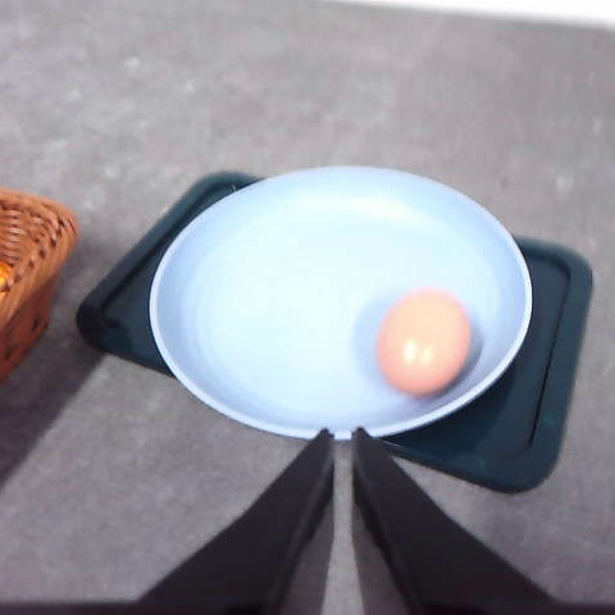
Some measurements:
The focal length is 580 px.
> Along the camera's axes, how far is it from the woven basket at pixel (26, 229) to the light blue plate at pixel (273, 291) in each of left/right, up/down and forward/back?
Right by 13.1 cm / down by 3.3 cm / forward by 2.0 cm.
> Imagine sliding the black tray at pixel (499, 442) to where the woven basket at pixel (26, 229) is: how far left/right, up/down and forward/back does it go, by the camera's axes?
Left by 24.3 cm / up by 10.4 cm / forward by 4.6 cm.
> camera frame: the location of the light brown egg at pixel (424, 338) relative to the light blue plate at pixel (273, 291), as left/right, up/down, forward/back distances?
Right by 7.7 cm / down by 2.3 cm / back by 7.1 cm.
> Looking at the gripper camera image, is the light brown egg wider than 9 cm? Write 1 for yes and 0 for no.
0
